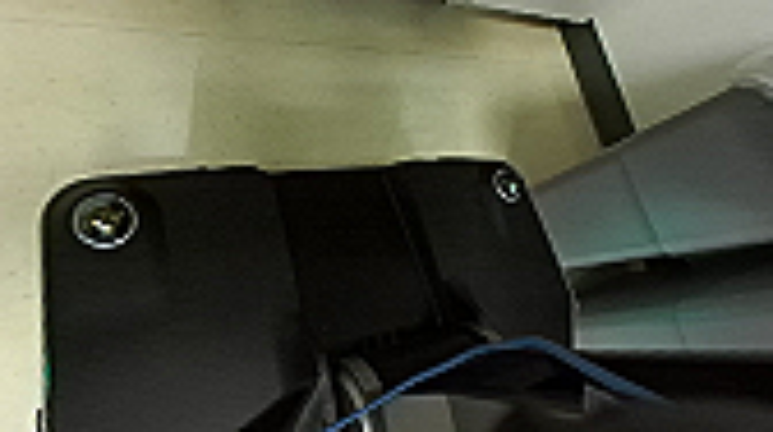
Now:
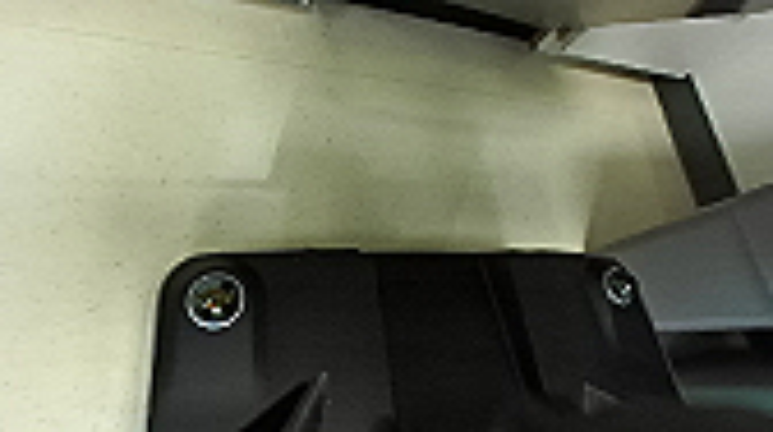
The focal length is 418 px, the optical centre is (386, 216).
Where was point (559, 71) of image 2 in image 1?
[471, 21]
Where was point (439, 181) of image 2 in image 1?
[357, 142]
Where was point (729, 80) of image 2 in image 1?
[622, 22]
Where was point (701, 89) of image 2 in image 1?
[601, 33]
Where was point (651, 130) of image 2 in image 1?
[559, 76]
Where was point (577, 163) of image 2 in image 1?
[492, 113]
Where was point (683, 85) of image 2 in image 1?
[584, 29]
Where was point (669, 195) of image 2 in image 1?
[579, 136]
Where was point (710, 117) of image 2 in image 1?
[609, 60]
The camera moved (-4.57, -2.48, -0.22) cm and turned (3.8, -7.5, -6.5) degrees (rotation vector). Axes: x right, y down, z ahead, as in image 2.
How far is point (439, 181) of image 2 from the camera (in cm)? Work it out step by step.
Match in image 1: (357, 142)
Lens distortion: small
Corrected for the turn = (357, 142) rotated by (-3.8, 7.5, 6.5) degrees = (419, 171)
Shift in x = 419 − 439 = -20 px
Pixels from centre = 419 − 386 = 33 px
Depth = (focal length × move right − pixels from centre × move ahead) ÷ shift = (418 × (-4.57) − 33 × (-0.22)) ÷ (-20) = (-1910.26 − (-7.26)) ÷ (-20) = -1903 ÷ (-20) = 95.2 cm
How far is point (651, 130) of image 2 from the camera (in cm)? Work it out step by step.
Match in image 1: (559, 76)
Lens distortion: small
Corrected for the turn = (559, 76) rotated by (-3.8, 7.5, 6.5) degrees = (637, 122)
Shift in x = 637 − 651 = -14 px
Pixels from centre = 637 − 386 = 251 px
Depth = (focal length × move right − pixels from centre × move ahead) ÷ shift = (418 × (-4.57) − 251 × (-0.22)) ÷ (-14) = (-1910.26 − (-55.22)) ÷ (-14) = -1855.04 ÷ (-14) = 132.5 cm
